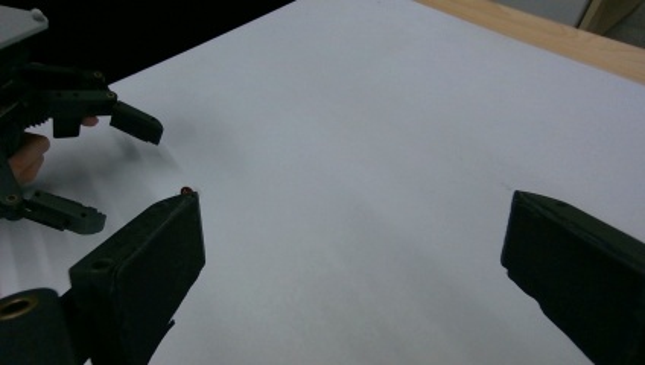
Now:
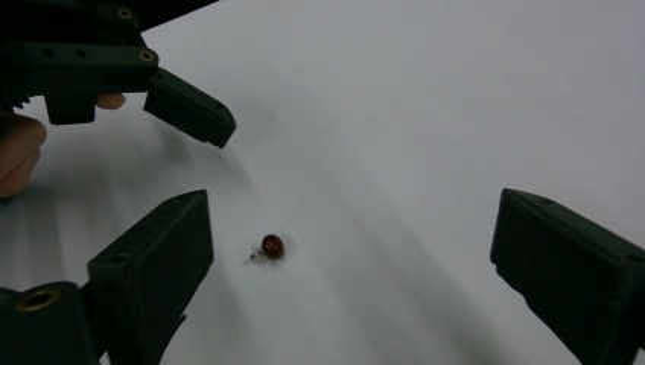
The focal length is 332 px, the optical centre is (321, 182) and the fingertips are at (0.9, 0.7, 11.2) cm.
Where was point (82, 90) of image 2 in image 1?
[74, 114]
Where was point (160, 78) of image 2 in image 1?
[118, 105]
